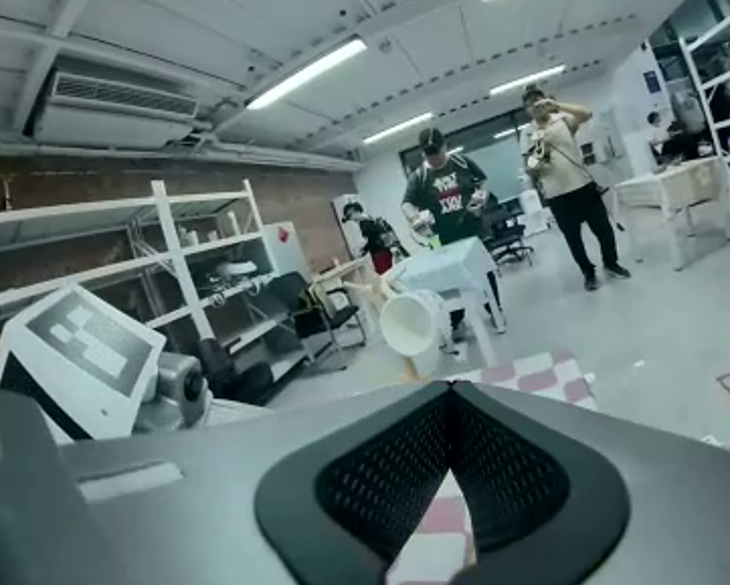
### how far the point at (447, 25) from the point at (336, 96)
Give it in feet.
5.5

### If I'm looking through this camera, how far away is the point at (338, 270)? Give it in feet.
14.2

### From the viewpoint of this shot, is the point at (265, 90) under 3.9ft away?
nope

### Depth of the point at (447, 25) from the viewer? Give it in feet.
7.5

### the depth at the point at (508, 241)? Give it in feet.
11.9

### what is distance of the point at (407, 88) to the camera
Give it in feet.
12.0

